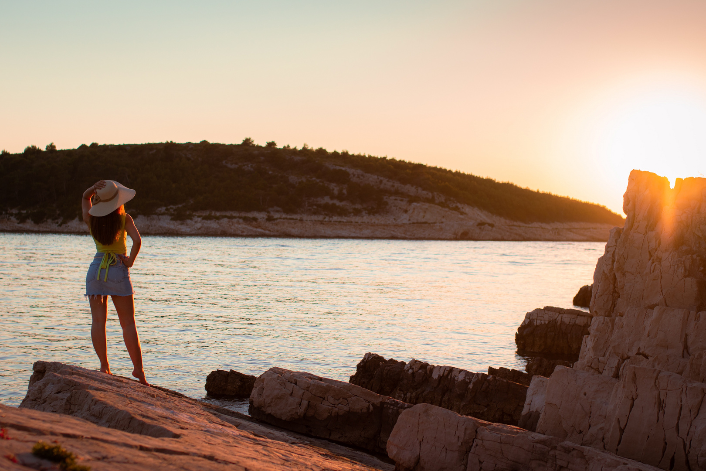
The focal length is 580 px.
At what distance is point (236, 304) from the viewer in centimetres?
2188

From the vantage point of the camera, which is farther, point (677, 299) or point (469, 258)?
point (469, 258)

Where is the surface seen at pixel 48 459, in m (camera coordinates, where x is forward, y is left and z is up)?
(3.32, 1.73, -1.27)

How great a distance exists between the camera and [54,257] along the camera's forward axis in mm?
38219

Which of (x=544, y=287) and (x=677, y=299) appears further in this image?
(x=544, y=287)

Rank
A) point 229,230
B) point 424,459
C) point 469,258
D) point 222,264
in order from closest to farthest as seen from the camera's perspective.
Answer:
point 424,459 < point 222,264 < point 469,258 < point 229,230

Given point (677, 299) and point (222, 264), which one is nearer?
point (677, 299)

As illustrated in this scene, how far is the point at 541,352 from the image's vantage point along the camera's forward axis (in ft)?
49.2

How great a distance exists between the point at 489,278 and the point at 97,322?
3043cm

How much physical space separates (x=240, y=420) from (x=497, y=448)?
9.62 feet

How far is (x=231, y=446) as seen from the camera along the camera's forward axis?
5023 mm

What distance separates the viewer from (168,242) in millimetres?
60500

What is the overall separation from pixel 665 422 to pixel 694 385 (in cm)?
48

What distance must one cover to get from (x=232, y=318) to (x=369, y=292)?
29.9ft

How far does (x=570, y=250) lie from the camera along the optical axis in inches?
2876

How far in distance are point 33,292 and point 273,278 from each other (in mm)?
11825

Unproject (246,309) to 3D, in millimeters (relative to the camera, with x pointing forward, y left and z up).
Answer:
(20703, 3777, -2634)

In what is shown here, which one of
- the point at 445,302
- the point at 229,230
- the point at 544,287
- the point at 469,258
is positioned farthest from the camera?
the point at 229,230

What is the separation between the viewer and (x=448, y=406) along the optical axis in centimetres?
904

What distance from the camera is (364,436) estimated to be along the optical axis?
763 centimetres

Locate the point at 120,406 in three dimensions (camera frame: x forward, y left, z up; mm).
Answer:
(5262, 2098, -1537)

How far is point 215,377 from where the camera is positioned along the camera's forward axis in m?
10.2

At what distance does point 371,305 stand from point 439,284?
9485 millimetres
